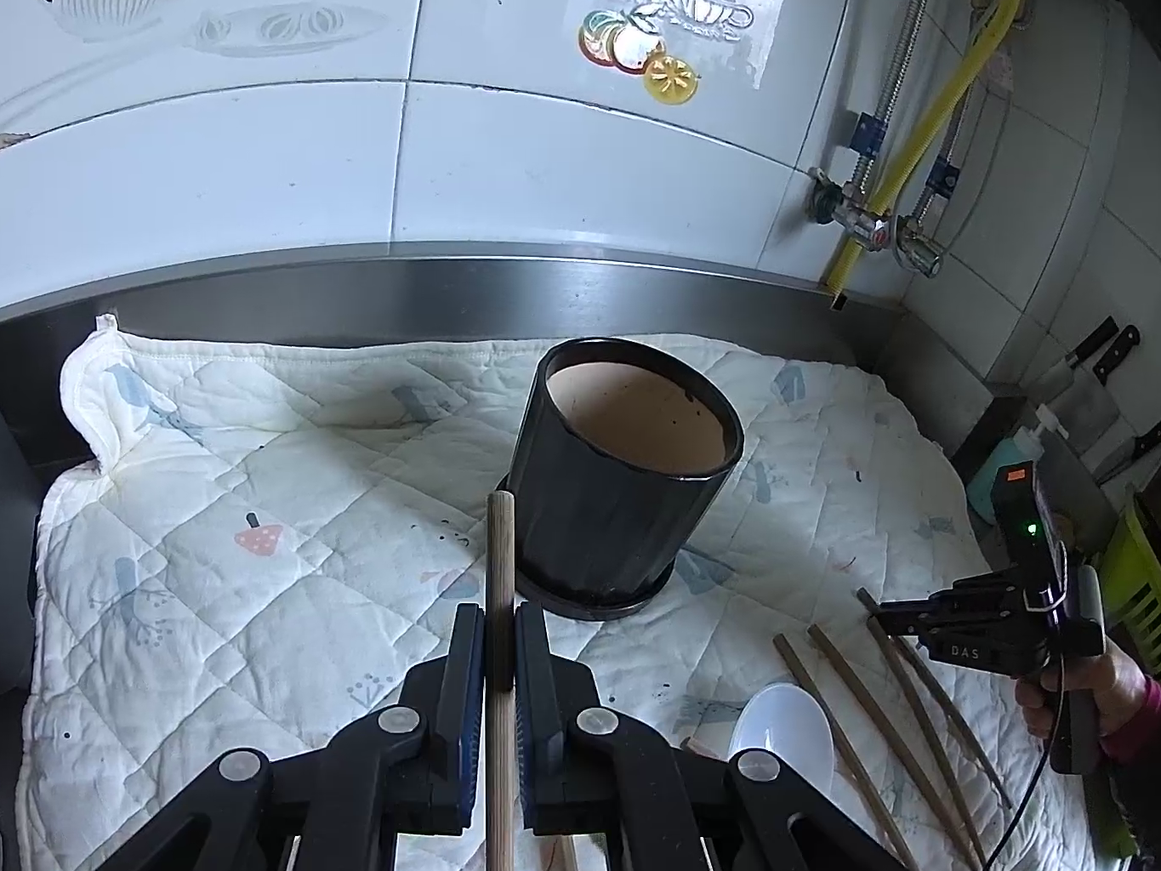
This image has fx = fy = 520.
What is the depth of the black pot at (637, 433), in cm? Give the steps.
Physical span ≈ 15.2 cm
Edges: (580, 618), (657, 350)
Span in pixels = √((657 - 580)² + (618 - 350)²) = 279 px
Distance = focal length · physical span / span in pixels = 520 · 15.2 / 279 = 28.3 cm
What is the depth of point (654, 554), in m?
0.24
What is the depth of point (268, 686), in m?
0.22
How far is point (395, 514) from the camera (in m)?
0.30
